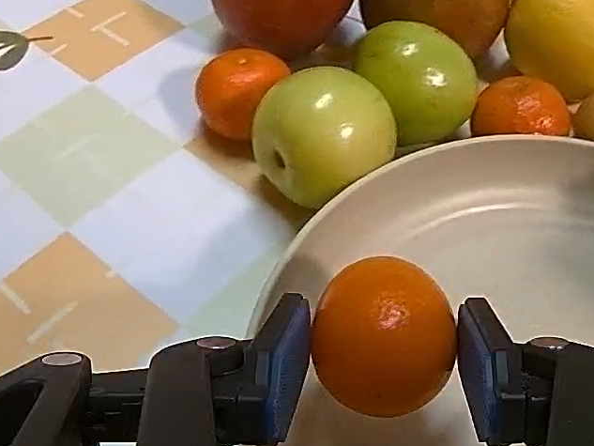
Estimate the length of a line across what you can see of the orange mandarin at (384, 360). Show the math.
Physical size: about 3.6 cm
Edges: (384, 255), (384, 418)
Size in pixels = 418 - 255 = 163 px
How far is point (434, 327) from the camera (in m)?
0.142
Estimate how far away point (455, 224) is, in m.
0.235
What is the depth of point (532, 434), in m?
0.102
